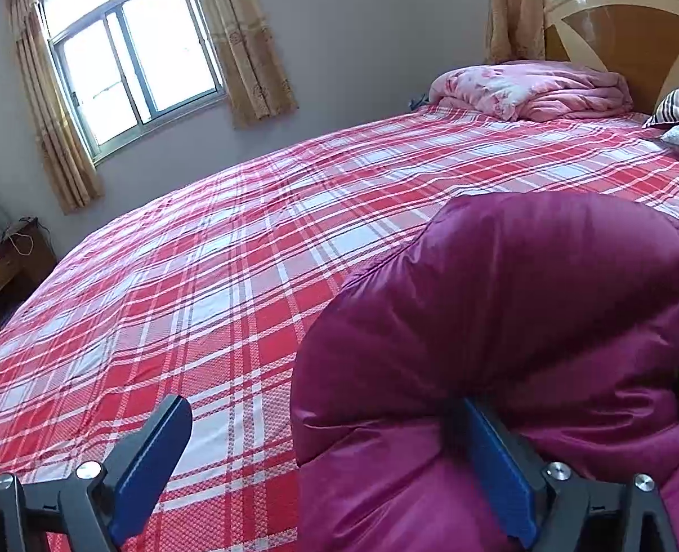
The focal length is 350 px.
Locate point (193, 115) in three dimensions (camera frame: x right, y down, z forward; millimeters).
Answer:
(-814, -928, 1698)

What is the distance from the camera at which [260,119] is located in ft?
5.584

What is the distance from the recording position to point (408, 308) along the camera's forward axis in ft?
0.334

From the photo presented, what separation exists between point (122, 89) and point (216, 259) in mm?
1977

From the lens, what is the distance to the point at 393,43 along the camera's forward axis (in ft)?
5.553

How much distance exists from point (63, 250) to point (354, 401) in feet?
8.229

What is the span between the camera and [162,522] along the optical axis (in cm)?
13.9

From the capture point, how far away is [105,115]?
5.314 feet

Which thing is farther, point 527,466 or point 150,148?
point 150,148

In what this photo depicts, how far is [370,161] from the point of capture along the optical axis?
0.634 metres

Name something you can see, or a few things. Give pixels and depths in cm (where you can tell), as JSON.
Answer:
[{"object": "bedsheet", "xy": [205, 307], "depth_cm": 32.9}, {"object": "curtained window", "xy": [138, 54]}, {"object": "wooden headboard", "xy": [656, 26]}, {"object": "folded pink quilt", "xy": [532, 88], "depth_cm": 66.3}, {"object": "jacket", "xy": [515, 319], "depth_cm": 9.3}]

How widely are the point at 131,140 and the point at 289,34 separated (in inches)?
43.17

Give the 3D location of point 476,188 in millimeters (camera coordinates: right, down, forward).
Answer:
(170, -109, 398)

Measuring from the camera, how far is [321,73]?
1.722 meters

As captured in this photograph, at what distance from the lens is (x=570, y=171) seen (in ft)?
1.262

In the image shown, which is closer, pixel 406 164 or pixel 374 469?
pixel 374 469

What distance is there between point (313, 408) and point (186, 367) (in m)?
0.191

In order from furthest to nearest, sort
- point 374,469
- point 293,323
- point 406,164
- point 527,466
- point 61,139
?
point 61,139, point 406,164, point 293,323, point 374,469, point 527,466
